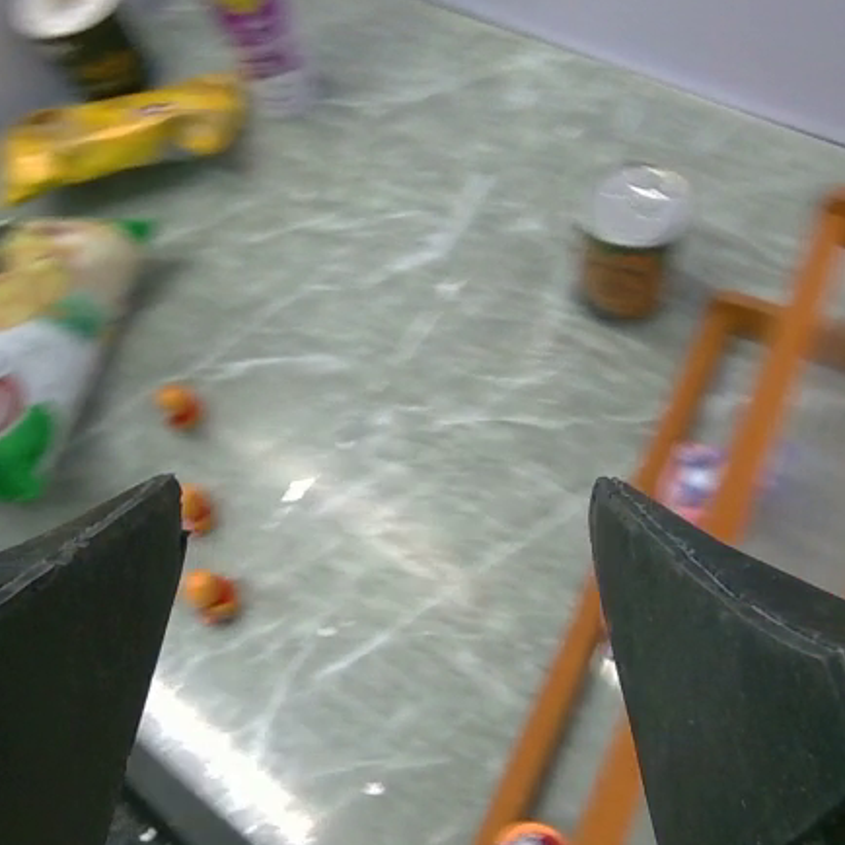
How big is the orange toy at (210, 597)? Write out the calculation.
True size ≈ 3.6 cm
Opposite edges: (185, 597), (236, 597)
Apparent size = 236 − 185 = 51 px
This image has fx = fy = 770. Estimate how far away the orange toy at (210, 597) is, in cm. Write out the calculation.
Distance = focal length × true size ÷ apparent size = 770 × 3.6 ÷ 51 = 54.4 cm
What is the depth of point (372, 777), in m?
0.499
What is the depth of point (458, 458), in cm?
58.4
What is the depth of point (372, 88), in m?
0.765
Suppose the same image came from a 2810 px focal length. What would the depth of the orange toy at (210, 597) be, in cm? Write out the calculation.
Distance = focal length × true size ÷ apparent size = 2810 × 3.6 ÷ 51 = 198.4 cm
